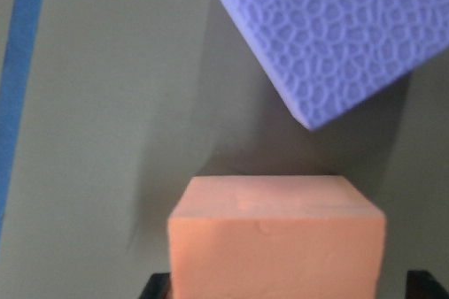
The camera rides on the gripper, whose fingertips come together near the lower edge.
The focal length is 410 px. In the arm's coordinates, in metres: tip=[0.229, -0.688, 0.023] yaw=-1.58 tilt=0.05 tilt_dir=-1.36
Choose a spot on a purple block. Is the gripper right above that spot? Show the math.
Purple block: at (332, 37)
Going straight down, the gripper lands at: (289, 284)
Error right in the picture: about 0.006 m
Error up in the picture: about 0.084 m
Picture right, in the arm's axes = (cos(yaw), sin(yaw)) = (cos(-1.58), sin(-1.58)) = (-0.009, -1.000)
Picture up, in the arm's axes = (-sin(yaw), cos(yaw)) = (1.000, -0.009)
Move = error right * picture right + error up * picture up = 0.006 * (-0.009, -1.000) + 0.084 * (1.000, -0.009) = (0.084, -0.007) m
Goal = tip + move = (0.229, -0.688) + (0.084, -0.007) = (0.313, -0.695) m
Distance to move = sqrt(0.084^2 + (-0.007)^2) = 0.084 m
Lined up (within 0.02 m)? 0.084 >= 0.02, so no
